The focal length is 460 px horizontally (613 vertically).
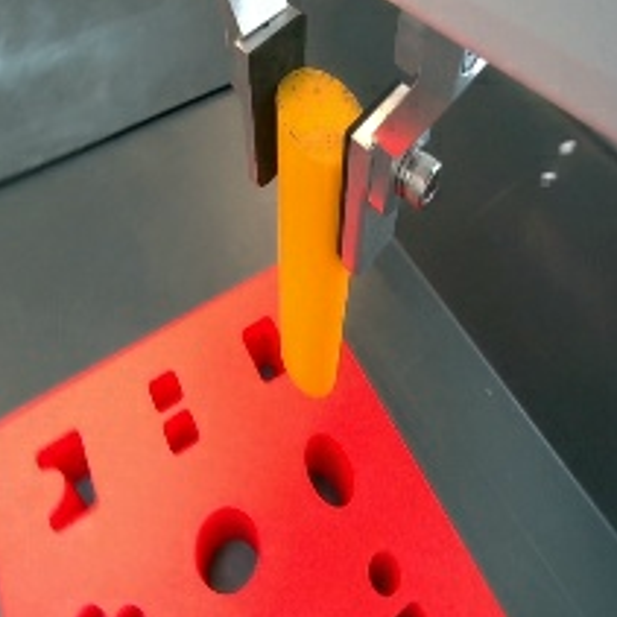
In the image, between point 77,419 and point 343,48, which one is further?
point 343,48

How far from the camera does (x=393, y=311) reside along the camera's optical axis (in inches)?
15.67

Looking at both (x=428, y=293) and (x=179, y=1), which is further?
(x=179, y=1)

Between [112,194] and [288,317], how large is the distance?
0.327m

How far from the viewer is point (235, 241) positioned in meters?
0.420

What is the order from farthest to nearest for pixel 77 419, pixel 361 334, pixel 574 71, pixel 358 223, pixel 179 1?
pixel 179 1, pixel 361 334, pixel 77 419, pixel 358 223, pixel 574 71

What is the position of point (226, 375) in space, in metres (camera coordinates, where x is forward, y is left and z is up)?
(0.303, 0.054, -0.033)

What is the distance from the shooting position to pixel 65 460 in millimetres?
287

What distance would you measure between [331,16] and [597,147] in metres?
0.271

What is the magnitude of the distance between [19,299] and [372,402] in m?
0.301

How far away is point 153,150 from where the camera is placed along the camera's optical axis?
46.8 centimetres

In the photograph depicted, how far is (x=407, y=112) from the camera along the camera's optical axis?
4.41 inches

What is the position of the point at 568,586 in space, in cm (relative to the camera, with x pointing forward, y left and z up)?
(30.9, -17.2, -13.8)

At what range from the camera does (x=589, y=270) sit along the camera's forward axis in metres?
0.306

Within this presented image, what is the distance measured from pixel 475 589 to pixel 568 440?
0.451 feet

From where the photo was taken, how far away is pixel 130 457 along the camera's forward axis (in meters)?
0.272

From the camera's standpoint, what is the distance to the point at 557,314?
329 millimetres

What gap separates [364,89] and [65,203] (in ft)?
0.993

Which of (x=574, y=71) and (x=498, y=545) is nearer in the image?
(x=574, y=71)

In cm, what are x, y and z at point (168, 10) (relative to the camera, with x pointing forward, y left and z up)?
(48.3, 15.3, 24.4)

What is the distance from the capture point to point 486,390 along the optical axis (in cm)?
37.0

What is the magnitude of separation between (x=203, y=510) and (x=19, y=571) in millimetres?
99

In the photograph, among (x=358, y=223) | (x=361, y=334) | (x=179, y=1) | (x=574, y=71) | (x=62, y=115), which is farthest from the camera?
(x=179, y=1)
